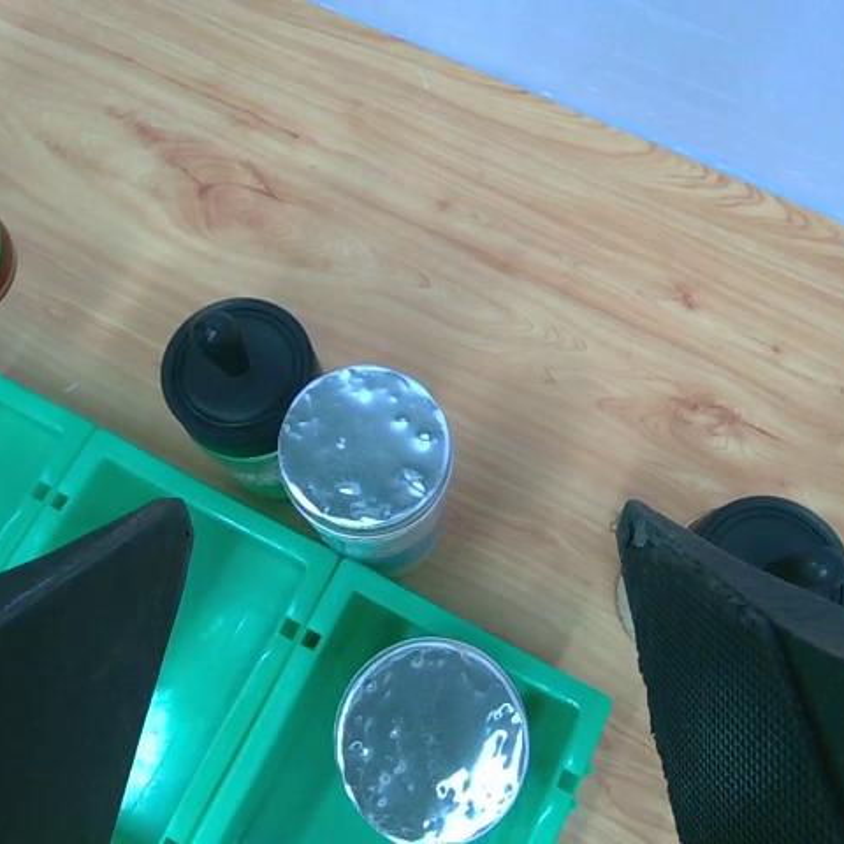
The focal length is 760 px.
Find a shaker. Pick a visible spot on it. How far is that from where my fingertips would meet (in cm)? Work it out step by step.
Where the fingertips would meet: at (395, 516), depth ≈ 14.9 cm
Shaker: at (368, 443), depth ≈ 24.9 cm
Forward = object depth - fingertip depth = 24.9 - 14.9 = 10.0 cm
Right of the fingertips ≈ -1.3 cm
Down from the fingertips ≈ -1.1 cm
Straight-line distance = √(forward² + right² + down²) = √(10.0² + (-1.3)² + (-1.1)²) = 10.1 cm
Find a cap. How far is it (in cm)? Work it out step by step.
Position in the image: (238, 359)
Opposite edges: (198, 440), (273, 304)
Apparent span = √((273 - 198)² + (440 - 304)²) = 155 px
Physical span ≈ 6.2 cm
Distance from the camera = focal length · physical span / apparent span = 760 · 6.2 / 155 = 30.4 cm
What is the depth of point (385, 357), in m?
0.42
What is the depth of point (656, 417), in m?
0.41
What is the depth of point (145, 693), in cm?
13.0
